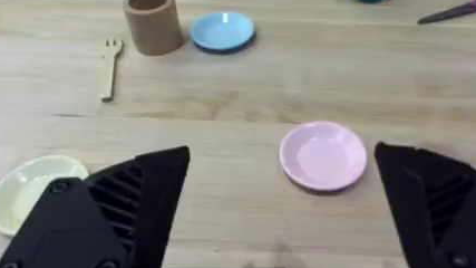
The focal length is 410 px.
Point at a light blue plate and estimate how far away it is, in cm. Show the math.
Location: (223, 30)
Edge pixels: (191, 31), (253, 31)
Apparent size = 253 − 191 = 62 px
Actual size ≈ 7.8 cm
Distance = focal length × actual size ÷ apparent size = 410 × 7.8 ÷ 62 = 51.6 cm
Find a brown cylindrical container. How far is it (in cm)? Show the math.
Location: (148, 3)
Edge pixels: (130, 27), (177, 16)
Apparent size = √((177 − 130)² + (27 − 16)²) = 48 px
Actual size ≈ 5.5 cm
Distance = focal length × actual size ÷ apparent size = 410 × 5.5 ÷ 48 = 47.0 cm
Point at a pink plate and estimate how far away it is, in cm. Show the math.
Location: (322, 149)
Edge pixels: (280, 156), (366, 156)
Apparent size = 366 − 280 = 86 px
Actual size ≈ 7.7 cm
Distance = focal length × actual size ÷ apparent size = 410 × 7.7 ÷ 86 = 36.7 cm
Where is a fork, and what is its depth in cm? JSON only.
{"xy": [112, 50], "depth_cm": 49.4}
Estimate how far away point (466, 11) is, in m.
0.548
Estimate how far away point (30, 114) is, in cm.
42.2
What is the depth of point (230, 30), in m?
0.517
